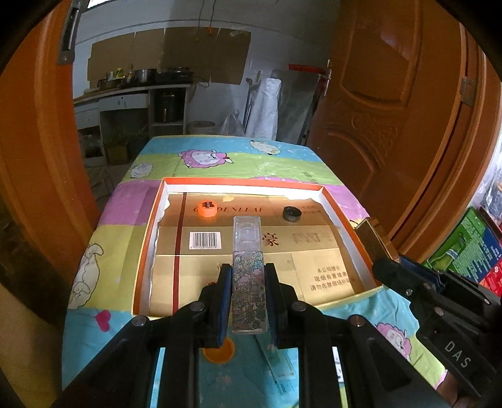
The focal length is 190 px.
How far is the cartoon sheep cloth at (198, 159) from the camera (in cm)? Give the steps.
Actual span ≈ 11.7 cm
Edge pixels: (181, 159), (230, 159)
Span in pixels = 230 − 181 = 49 px
Distance from the camera = focal length × actual span ÷ span in pixels = 190 × 11.7 ÷ 49 = 45.4 cm
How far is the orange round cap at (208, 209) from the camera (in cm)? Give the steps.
Actual span ≈ 3.2 cm
Edge pixels: (196, 209), (217, 209)
Span in pixels = 217 − 196 = 21 px
Distance from the camera = focal length × actual span ÷ span in pixels = 190 × 3.2 ÷ 21 = 29.0 cm
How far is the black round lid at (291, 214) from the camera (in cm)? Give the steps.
Actual span ≈ 3.1 cm
Edge pixels: (282, 212), (301, 216)
Span in pixels = √((301 − 282)² + (216 − 212)²) = 19 px
Distance from the camera = focal length × actual span ÷ span in pixels = 190 × 3.1 ÷ 19 = 31.0 cm
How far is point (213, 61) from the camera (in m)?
1.473
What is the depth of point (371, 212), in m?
0.654
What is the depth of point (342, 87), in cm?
73.9
